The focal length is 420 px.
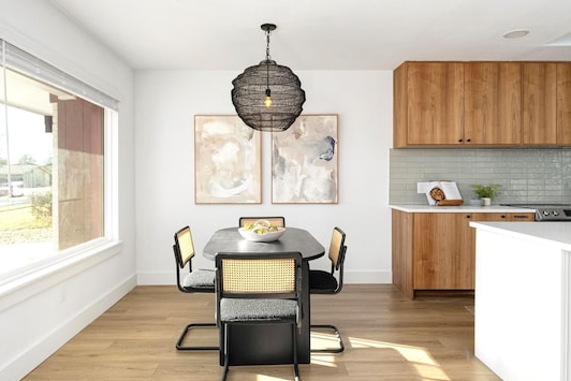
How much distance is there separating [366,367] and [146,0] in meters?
2.83

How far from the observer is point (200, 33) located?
350 cm

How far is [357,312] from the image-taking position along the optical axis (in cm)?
378

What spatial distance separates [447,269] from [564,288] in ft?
7.47

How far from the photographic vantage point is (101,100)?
3.71m

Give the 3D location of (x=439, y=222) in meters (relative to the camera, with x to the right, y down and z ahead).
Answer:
(1.51, 0.32, 4.20)

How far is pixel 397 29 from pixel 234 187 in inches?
90.8

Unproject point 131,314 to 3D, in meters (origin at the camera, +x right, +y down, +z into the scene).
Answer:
(-1.36, 1.10, 3.62)

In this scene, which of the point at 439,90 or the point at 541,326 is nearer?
the point at 541,326

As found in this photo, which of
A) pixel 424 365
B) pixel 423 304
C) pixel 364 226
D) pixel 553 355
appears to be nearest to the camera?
pixel 553 355

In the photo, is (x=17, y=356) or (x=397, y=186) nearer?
(x=17, y=356)

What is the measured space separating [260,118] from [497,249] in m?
1.77

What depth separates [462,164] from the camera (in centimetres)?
486

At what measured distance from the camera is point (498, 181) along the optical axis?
4.88 meters

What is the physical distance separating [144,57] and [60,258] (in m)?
2.15

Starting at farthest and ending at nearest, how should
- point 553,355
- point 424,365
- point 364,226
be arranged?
point 364,226, point 424,365, point 553,355

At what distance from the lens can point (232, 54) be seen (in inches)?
160

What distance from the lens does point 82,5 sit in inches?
115

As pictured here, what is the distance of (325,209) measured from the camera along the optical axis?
4.78 m

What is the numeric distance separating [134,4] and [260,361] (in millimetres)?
2570

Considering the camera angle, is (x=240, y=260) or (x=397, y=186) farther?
(x=397, y=186)

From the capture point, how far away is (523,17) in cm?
332

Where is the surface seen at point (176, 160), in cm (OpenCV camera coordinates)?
(-124, -34, 469)
